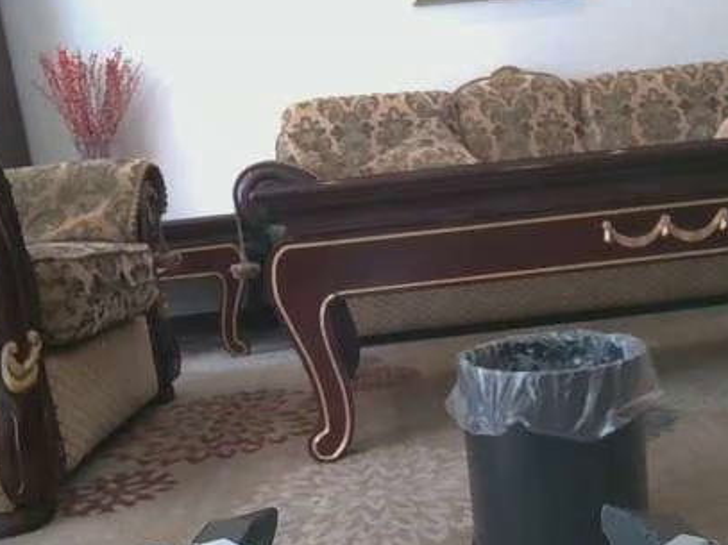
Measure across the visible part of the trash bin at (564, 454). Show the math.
Actual size ~ 19.7 cm
Opposite edges: (468, 457), (644, 453)
Apparent size = sqrt((644 - 468)**2 + (457 - 453)**2) = 176 px
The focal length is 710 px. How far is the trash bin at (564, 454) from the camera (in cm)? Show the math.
Depth = focal length * actual size / apparent size = 710 * 19.7 / 176 = 79.5 cm
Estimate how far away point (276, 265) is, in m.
1.22
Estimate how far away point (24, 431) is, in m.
1.10
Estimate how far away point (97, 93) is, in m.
3.00
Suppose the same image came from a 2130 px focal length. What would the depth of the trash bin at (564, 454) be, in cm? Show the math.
Depth = focal length * actual size / apparent size = 2130 * 19.7 / 176 = 238.4 cm
